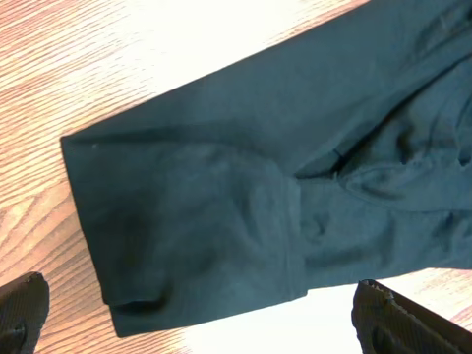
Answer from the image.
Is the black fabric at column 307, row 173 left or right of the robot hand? Right.
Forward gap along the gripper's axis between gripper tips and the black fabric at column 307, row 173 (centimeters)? 19.8 centimeters.
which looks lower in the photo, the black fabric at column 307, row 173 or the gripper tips The gripper tips.
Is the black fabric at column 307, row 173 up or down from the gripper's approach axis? Down.
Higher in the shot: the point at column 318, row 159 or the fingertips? The point at column 318, row 159.
